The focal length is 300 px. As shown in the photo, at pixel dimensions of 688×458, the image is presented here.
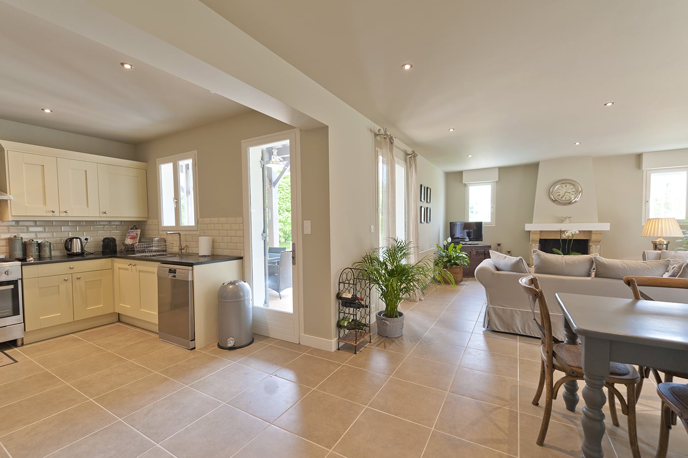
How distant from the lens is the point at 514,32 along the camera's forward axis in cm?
205

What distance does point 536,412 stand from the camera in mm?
1991

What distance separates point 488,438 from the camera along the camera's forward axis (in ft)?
5.80

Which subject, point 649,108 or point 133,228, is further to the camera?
point 133,228

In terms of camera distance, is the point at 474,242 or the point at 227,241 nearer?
the point at 227,241

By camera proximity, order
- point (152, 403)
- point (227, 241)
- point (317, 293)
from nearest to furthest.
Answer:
1. point (152, 403)
2. point (317, 293)
3. point (227, 241)

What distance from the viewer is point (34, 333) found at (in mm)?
3250

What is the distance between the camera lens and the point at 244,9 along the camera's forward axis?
1793mm

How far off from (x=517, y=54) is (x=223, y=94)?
225cm

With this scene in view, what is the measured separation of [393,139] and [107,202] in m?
4.01

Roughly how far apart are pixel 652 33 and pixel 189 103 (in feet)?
12.7

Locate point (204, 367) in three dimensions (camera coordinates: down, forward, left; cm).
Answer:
(124, 265, 125)

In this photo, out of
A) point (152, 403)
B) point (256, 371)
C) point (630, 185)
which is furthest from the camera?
point (630, 185)

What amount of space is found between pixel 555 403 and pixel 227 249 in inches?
135

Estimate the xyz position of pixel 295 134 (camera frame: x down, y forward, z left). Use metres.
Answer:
(-0.97, 3.07, 0.49)

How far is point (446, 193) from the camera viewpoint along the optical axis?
8171 mm

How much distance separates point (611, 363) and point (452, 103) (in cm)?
270

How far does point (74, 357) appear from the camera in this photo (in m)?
2.89

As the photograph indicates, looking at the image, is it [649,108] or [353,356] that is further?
[649,108]

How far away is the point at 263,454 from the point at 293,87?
255 centimetres

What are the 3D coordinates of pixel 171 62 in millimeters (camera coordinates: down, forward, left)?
(-966, 1741, 1003)

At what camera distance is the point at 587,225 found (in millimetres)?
6257

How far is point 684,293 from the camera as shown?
273 centimetres
